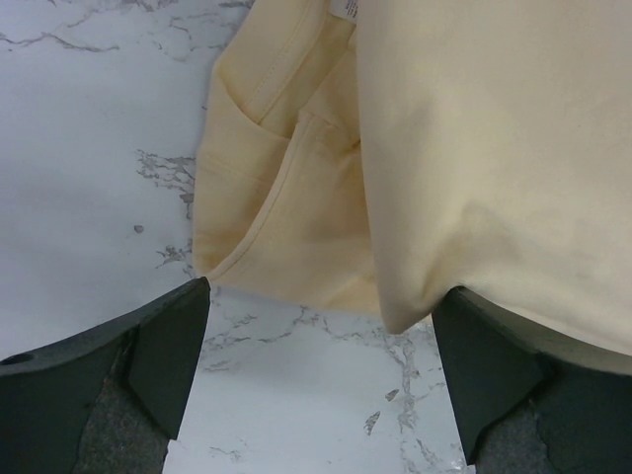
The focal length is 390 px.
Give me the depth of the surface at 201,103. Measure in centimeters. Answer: about 18.2 cm
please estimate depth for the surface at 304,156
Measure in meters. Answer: about 0.184 m
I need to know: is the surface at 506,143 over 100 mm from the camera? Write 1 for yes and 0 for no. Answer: 1
